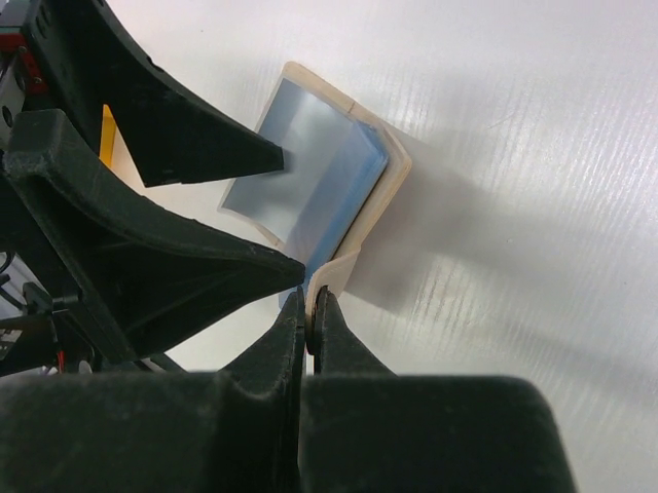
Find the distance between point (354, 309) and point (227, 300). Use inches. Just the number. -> 3.4
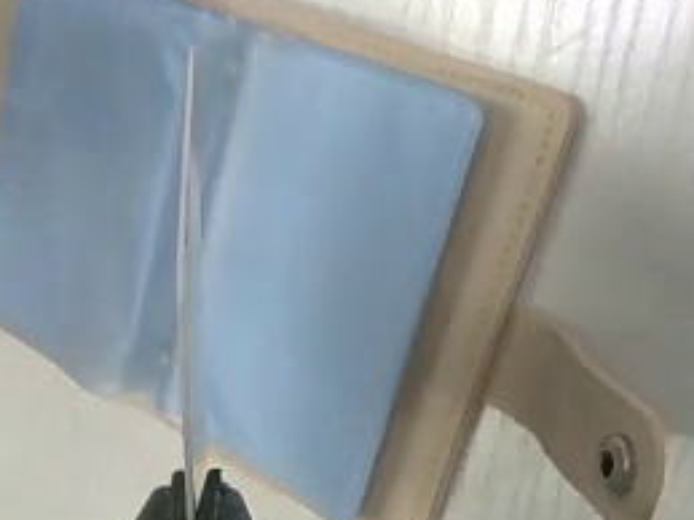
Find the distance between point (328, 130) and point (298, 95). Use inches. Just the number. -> 0.4
